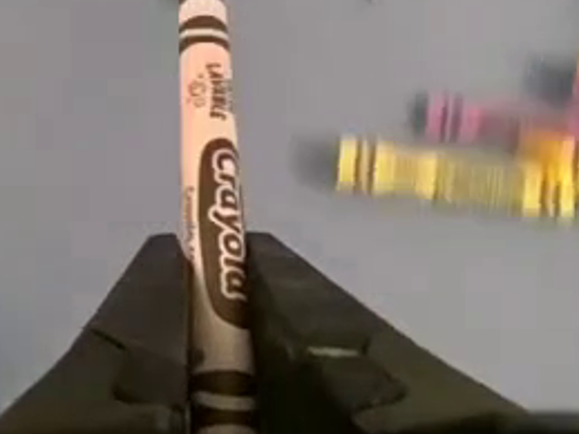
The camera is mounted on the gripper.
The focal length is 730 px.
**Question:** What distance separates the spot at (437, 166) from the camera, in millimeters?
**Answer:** 250

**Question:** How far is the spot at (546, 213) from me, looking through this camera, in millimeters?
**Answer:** 259

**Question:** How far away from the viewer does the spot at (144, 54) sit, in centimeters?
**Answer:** 23.7

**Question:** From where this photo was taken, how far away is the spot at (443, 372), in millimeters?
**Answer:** 72

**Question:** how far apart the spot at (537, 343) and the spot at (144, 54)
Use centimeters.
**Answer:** 16.0

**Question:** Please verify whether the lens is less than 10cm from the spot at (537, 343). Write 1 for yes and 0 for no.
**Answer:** 0

